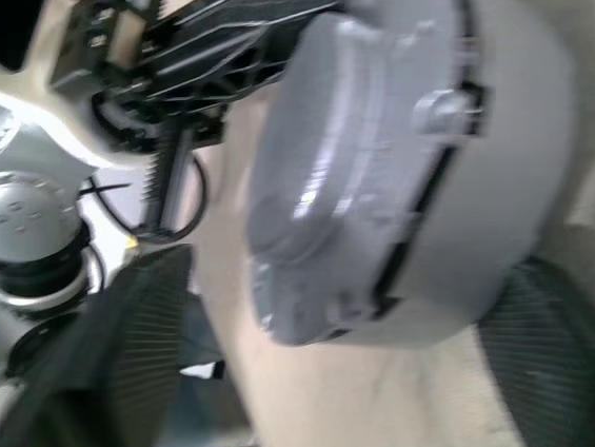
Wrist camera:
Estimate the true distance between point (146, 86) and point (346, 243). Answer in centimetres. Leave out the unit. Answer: 8.9
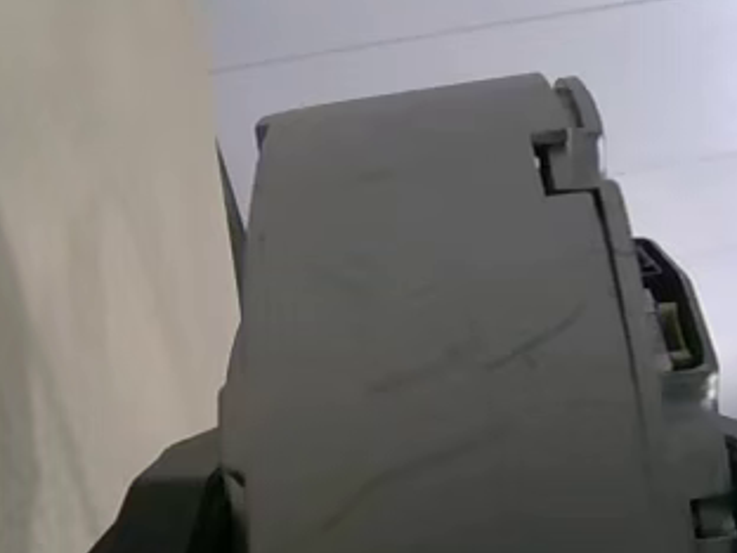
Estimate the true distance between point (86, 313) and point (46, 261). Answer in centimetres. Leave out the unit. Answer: 3.3
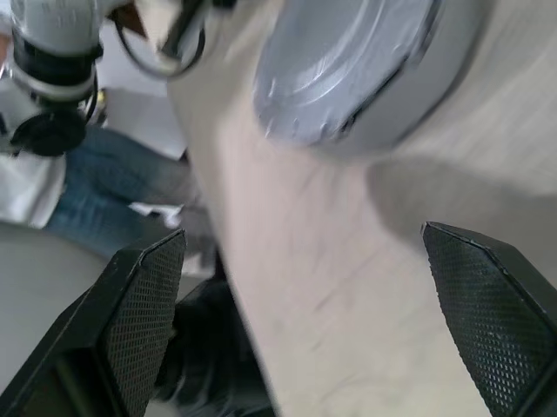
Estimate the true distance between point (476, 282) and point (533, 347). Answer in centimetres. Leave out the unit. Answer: 1.7
